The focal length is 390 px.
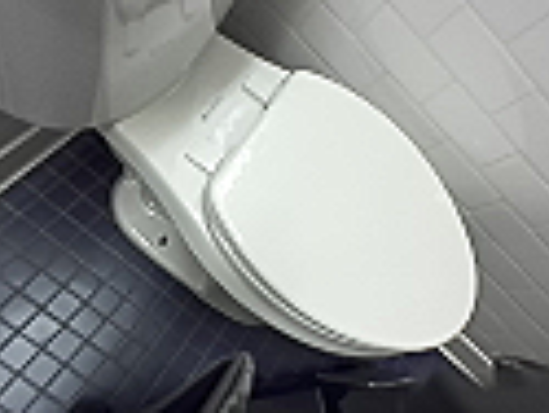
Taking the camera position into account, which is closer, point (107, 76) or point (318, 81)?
point (107, 76)

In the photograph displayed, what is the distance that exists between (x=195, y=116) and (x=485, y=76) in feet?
1.318

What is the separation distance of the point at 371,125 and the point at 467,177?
0.221m

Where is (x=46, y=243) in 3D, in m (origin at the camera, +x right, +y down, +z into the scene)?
(-0.455, 0.076, 0.819)

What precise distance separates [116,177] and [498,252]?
2.763 ft

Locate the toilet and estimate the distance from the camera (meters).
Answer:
(164, 134), 0.474 meters

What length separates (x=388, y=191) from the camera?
57.5 centimetres

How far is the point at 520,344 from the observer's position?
0.955 meters

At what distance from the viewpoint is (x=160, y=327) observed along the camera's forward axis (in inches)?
33.48

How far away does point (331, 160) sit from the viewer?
1.786ft

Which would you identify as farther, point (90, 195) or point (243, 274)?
point (90, 195)

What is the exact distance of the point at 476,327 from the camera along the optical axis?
1.002m

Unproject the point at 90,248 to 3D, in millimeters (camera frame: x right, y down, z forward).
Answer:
(-383, 88, 849)

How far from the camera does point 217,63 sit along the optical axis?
1.781ft

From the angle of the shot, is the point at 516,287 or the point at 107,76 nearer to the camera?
the point at 107,76

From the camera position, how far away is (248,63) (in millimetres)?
560

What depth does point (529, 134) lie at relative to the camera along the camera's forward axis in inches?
21.97

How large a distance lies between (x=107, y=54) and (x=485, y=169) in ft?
1.919
